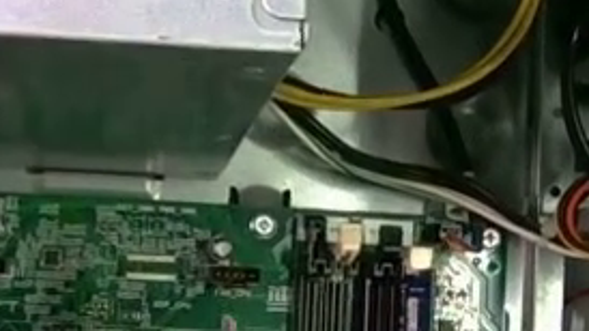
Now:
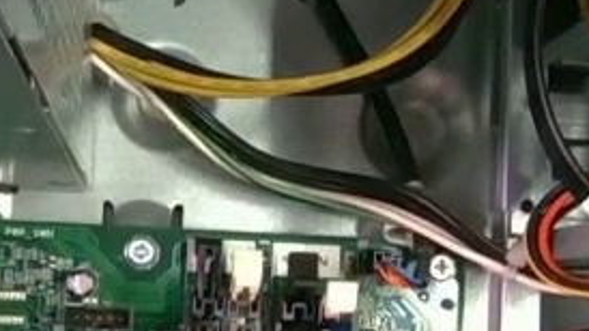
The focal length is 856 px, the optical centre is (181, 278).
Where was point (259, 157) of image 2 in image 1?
[354, 154]
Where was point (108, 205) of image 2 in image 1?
[233, 189]
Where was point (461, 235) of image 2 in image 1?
[506, 213]
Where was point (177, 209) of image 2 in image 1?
[286, 192]
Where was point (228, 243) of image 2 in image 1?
[329, 219]
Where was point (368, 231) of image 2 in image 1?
[433, 210]
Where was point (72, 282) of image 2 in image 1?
[216, 247]
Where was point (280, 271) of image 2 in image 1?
[369, 240]
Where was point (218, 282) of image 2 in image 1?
[323, 248]
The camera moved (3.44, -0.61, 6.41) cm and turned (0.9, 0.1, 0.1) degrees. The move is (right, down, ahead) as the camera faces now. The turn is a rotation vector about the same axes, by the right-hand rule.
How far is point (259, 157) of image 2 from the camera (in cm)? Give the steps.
In image 1: (354, 154)
Lens distortion: small
Corrected for the turn = (354, 154) rotated by (-0.9, -0.1, -0.1) degrees = (352, 167)
Shift in x = 352 - 259 = 93 px
Pixels from centre = 352 - 181 = 171 px
Depth = (focal length · move right - pixels from centre · move ahead) / shift = (856 · 3.44 - 171 · 6.41) / 93 = (2944.64 - 1096.11) / 93 = 1848.53 / 93 = 19.9 cm
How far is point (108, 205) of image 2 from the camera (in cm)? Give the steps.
In image 1: (233, 189)
Lens distortion: small
Corrected for the turn = (233, 189) rotated by (-0.9, -0.1, -0.1) degrees = (231, 202)
Shift in x = 231 - 108 = 123 px
Pixels from centre = 231 - 181 = 50 px
Depth = (focal length · move right - pixels from centre · move ahead) / shift = (856 · 3.44 - 50 · 6.41) / 123 = (2944.64 - 320.5) / 123 = 2624.14 / 123 = 21.3 cm
